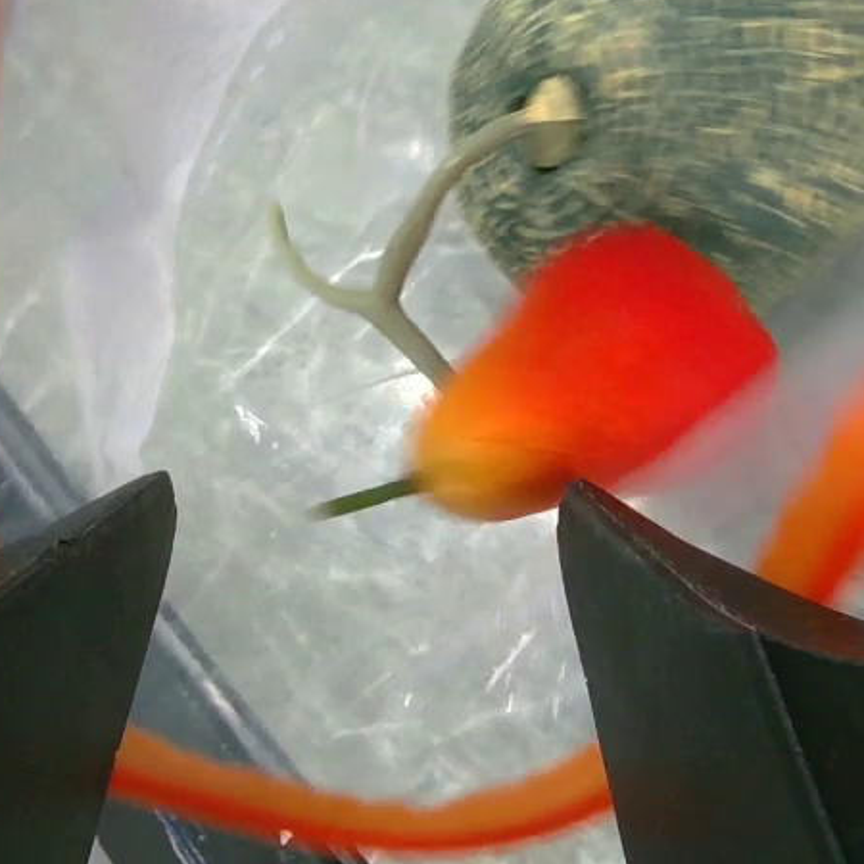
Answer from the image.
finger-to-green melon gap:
129 mm
